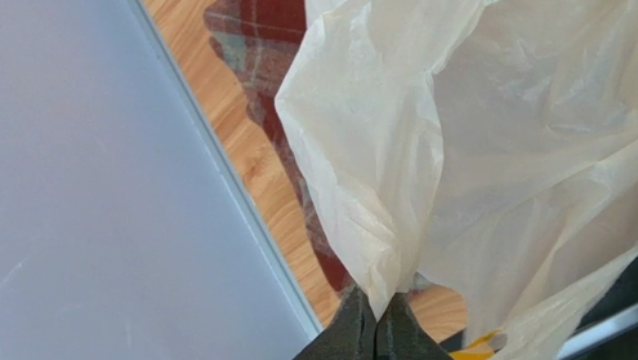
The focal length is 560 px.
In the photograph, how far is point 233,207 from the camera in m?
0.519

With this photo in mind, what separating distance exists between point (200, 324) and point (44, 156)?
0.181 m

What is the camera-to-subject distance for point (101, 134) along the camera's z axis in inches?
20.32

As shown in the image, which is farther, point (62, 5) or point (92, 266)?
point (62, 5)

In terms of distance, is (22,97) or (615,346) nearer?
(615,346)

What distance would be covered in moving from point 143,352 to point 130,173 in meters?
0.163

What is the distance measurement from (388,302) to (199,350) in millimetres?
355

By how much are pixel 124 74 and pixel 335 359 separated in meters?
0.543

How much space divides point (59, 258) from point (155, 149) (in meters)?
0.150

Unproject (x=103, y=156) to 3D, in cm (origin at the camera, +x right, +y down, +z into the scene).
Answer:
(-18.2, -1.8, 50.2)

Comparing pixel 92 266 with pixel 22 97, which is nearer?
pixel 92 266

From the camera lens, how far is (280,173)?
1.550 feet

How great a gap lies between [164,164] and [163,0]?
0.153m

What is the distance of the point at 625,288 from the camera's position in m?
0.309

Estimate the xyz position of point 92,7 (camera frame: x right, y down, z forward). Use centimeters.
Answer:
(-23.0, -17.5, 61.3)

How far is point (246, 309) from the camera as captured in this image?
0.490m

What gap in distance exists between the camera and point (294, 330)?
0.510 m

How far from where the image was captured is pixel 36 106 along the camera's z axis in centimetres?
49.5

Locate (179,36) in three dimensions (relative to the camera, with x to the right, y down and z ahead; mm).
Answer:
(-125, -130, 538)

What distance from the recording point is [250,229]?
0.512m

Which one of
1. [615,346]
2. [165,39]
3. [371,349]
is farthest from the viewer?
[165,39]

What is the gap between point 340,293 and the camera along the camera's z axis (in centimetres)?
36.3

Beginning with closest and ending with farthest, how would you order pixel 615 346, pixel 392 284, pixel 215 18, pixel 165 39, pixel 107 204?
1. pixel 392 284
2. pixel 615 346
3. pixel 215 18
4. pixel 107 204
5. pixel 165 39
